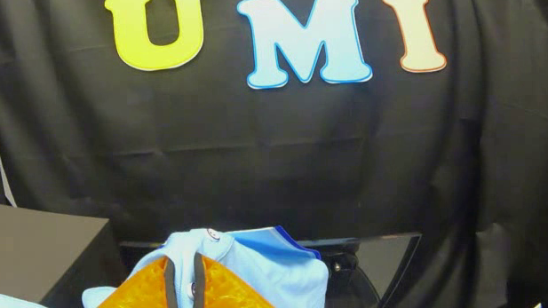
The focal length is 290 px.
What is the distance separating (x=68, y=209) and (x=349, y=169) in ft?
3.121

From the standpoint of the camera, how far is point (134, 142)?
2.696ft

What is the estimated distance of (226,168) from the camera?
86.5 centimetres

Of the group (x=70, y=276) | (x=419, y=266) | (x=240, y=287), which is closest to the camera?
(x=240, y=287)

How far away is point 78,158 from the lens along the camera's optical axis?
0.795 meters

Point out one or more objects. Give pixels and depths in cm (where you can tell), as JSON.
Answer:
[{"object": "soft light-blue cotton garment", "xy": [277, 272]}, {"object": "dark glossy washing machine", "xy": [369, 272], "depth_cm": 31.8}]

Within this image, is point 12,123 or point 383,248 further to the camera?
point 12,123

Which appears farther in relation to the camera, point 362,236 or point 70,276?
point 362,236

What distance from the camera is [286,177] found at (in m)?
0.874

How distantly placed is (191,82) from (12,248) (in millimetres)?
685

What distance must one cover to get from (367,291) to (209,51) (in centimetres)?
76.7

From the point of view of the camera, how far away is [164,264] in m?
0.119

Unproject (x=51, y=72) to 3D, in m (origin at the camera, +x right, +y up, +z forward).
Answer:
(-0.689, 0.304, 0.688)

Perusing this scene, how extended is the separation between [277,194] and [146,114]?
1.617 feet

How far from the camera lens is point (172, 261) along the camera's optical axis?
122 mm

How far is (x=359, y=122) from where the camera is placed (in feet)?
2.704

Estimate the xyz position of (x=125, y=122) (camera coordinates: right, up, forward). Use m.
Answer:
(-0.449, 0.113, 0.801)

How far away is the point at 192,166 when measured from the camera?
33.83 inches
